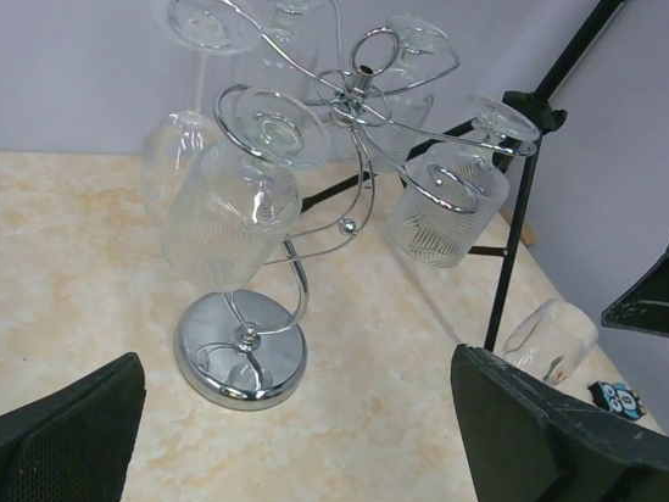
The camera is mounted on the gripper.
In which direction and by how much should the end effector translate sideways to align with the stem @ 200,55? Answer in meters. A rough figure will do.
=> From here, 0.07 m to the left.
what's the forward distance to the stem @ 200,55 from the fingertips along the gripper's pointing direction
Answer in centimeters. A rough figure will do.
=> I'd say 25 cm.
